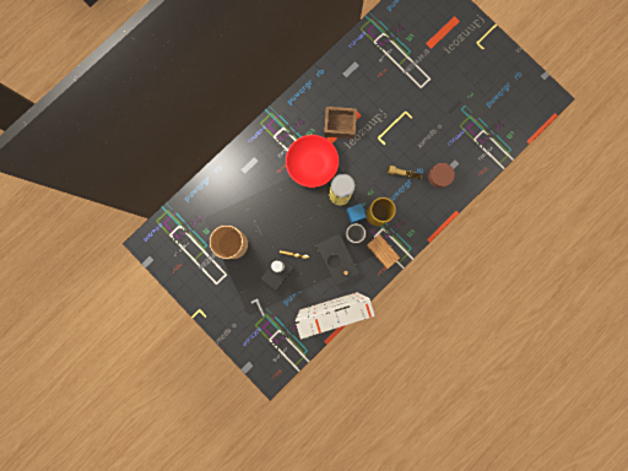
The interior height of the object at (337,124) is 3 cm.
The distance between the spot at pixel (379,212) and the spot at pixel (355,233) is 8 cm.
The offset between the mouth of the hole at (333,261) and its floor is 1 cm.
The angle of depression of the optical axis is 85°.
